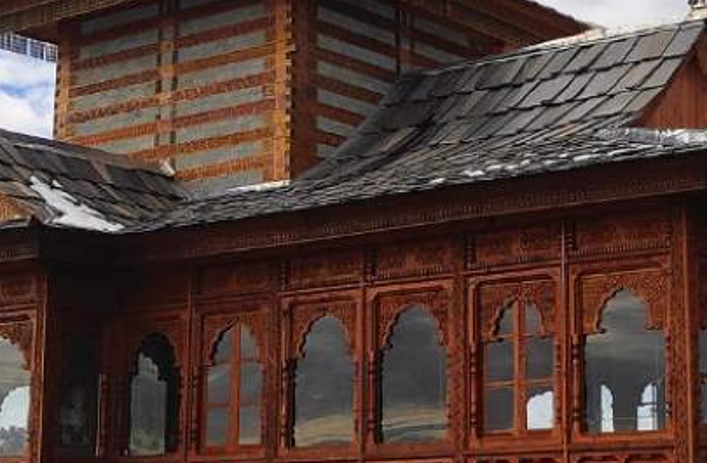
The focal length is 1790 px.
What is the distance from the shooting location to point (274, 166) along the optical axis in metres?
22.9

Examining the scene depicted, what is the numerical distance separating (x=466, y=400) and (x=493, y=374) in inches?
111

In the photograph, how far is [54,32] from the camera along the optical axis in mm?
25968

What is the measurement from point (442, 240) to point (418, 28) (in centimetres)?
684

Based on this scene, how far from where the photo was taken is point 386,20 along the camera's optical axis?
24.5 metres

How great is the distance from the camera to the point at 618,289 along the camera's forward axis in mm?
17330

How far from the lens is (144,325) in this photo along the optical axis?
850 inches

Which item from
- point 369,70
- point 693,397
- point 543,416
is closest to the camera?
point 693,397

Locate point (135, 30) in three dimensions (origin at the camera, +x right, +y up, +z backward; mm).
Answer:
(-3014, 2782, -24995)

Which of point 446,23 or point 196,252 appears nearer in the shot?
point 196,252

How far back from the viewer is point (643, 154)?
16.5m

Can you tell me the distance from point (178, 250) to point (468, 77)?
4707 millimetres

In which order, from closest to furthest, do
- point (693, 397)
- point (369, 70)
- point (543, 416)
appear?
point (693, 397), point (543, 416), point (369, 70)

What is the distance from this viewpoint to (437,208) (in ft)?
60.1

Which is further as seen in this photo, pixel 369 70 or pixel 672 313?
pixel 369 70

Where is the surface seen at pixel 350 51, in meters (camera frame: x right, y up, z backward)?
(-0.05, 2.40, -23.87)

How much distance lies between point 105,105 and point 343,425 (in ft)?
23.8

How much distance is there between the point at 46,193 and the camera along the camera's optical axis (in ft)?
70.8

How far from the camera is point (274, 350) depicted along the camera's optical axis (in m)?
20.2

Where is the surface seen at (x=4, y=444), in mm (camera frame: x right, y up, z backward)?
(-4141, -2524, -21920)

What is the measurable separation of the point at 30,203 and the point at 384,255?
438 cm

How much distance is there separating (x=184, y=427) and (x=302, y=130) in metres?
4.25

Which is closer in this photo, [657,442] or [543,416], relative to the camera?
[657,442]
